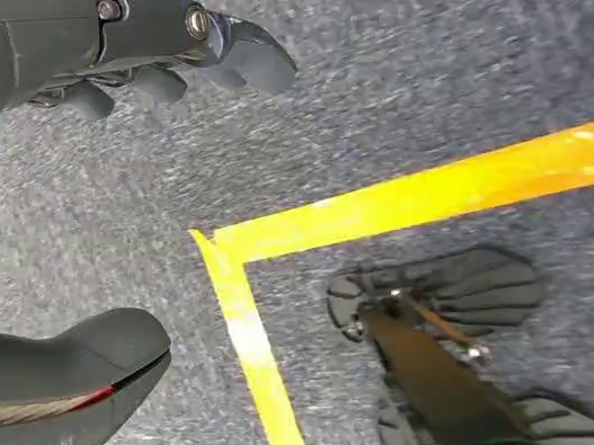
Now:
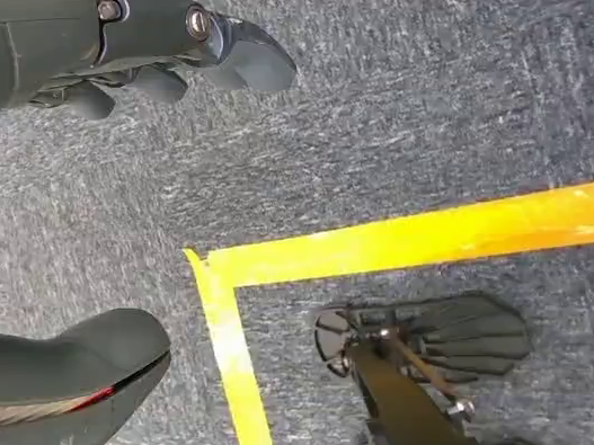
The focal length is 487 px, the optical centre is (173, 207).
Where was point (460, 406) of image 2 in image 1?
[474, 352]
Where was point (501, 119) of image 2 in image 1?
[496, 67]
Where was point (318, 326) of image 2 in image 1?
[329, 293]
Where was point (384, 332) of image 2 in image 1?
[396, 293]
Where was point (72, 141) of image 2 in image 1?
[71, 133]
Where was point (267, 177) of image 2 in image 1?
[266, 149]
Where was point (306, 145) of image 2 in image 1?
[302, 114]
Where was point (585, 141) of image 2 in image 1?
[584, 80]
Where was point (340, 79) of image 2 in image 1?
[332, 43]
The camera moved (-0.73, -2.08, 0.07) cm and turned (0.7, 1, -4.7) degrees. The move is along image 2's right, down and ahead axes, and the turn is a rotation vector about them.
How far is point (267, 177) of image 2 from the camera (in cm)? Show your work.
In image 1: (266, 149)
Lens distortion: small
Corrected for the turn = (266, 149) rotated by (-0.7, -1, 4.7) degrees = (261, 163)
Parallax in y = 163 − 177 = -14 px
Pixels from centre = 163 − 207 = -44 px
Depth = (focal length × move down − pixels from centre × move ahead) ÷ parallax = (487 × (-2.08) − (-44) × 0.07) ÷ (-14) = (-1012.96 − (-3.08)) ÷ (-14) = -1009.88 ÷ (-14) = 72.1 cm
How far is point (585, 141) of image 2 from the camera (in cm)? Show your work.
In image 1: (584, 80)
Lens distortion: too large to triangulate
Depth by eye ≈ 50.4 cm
